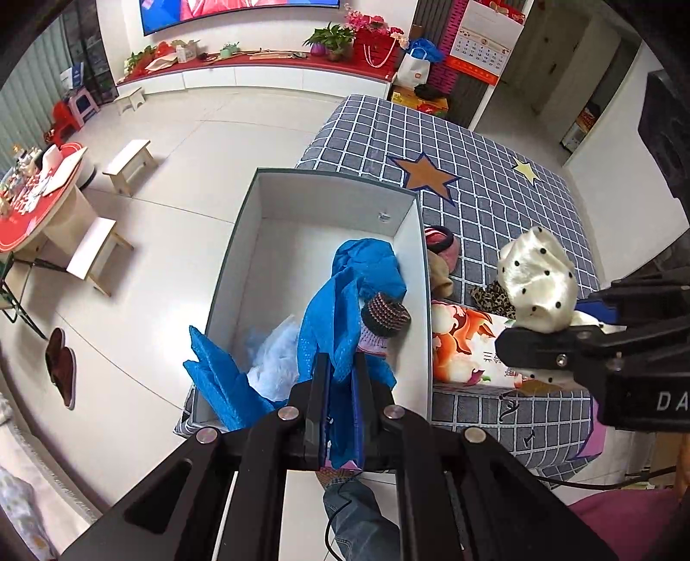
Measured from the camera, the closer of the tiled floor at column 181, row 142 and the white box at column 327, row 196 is the white box.
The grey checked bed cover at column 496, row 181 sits 491 mm from the camera.
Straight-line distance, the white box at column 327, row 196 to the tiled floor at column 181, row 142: 1522 mm.
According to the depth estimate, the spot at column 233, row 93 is 1474 mm from the camera.
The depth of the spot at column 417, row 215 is 297 mm.
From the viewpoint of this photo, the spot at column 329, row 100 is 1447 mm away.
